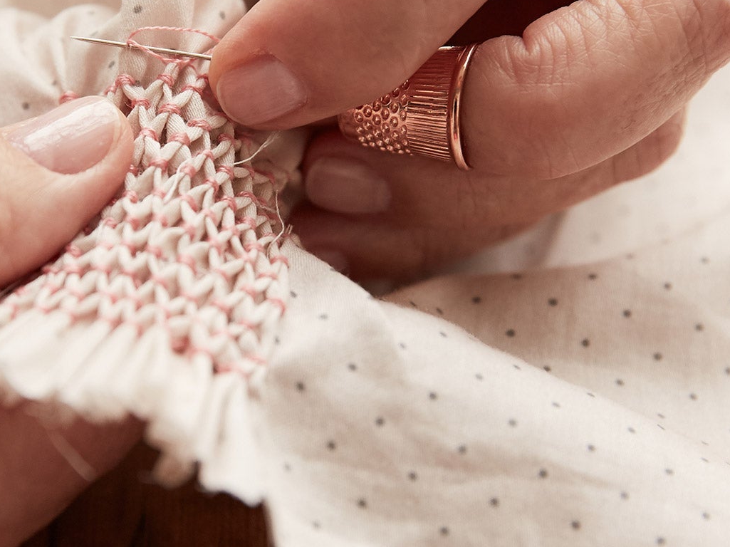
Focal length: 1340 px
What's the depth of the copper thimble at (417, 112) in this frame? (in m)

~0.213m

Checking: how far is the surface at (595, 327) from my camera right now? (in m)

~0.217m

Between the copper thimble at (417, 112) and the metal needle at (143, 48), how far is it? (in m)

~0.045m

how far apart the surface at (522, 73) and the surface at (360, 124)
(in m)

~0.030m

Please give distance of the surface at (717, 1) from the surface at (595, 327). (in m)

~0.054m

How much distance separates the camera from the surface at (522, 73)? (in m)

~0.203m

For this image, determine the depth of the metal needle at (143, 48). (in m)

~0.203m

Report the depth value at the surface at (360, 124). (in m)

~0.221m

